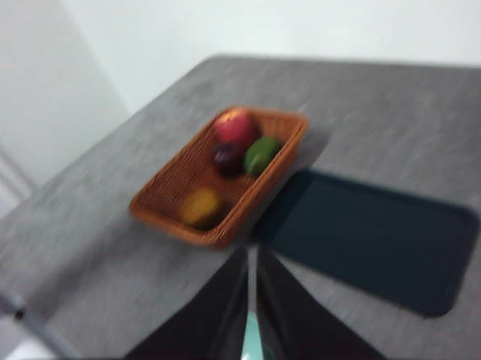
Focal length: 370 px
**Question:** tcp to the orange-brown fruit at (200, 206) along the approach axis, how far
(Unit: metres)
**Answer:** 0.387 metres

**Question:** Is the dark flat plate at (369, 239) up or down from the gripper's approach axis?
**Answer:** Down

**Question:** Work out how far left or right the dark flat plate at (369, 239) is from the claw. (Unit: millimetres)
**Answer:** Right 154 millimetres

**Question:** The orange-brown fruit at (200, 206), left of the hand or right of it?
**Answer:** Left

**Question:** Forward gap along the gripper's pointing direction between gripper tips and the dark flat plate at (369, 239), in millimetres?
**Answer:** 319 millimetres

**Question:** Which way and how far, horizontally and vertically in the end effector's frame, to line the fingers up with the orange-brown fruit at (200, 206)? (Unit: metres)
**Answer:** Left 0.073 metres, down 0.179 metres

